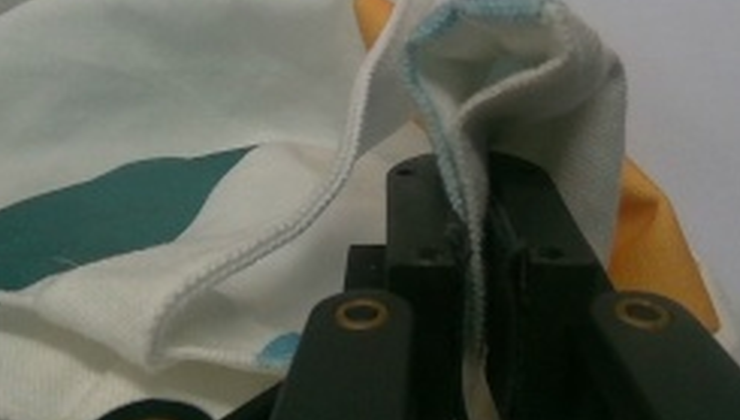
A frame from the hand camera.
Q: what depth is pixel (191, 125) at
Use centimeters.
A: About 24.4 cm
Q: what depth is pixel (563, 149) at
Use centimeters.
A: About 11.3 cm
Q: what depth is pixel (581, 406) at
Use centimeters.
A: About 7.8 cm
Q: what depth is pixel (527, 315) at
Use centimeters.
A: About 7.8 cm
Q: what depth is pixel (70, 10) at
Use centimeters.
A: About 23.2 cm
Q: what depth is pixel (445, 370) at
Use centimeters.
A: About 8.3 cm
